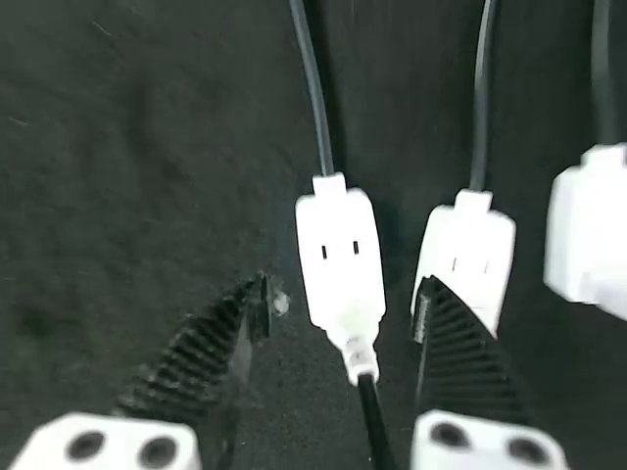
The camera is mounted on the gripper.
<question>What's the distance from my viewpoint to the point at (610, 211), in millimetres? Answer in JSON.</question>
<answer>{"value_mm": 154}</answer>
<question>Please report the distance between the lens and the point at (44, 276). Give it in millimetres. Answer in JSON.</question>
<answer>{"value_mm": 184}</answer>
<question>the point at (514, 142) further than 350 mm from cam
Answer in JSON.</question>
<answer>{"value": false}</answer>
<question>Distance of the point at (367, 252) from the lens, in millimetres? Answer in JSON.</question>
<answer>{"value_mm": 160}</answer>
<question>What's the distance to the point at (128, 37) from the camera position, in millimetres? Answer in JSON.</question>
<answer>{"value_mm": 156}</answer>
<question>Please estimate how far the point at (367, 252) lies from the point at (44, 276). Give it in millimetres. Answer in JSON.</question>
<answer>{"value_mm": 133}</answer>
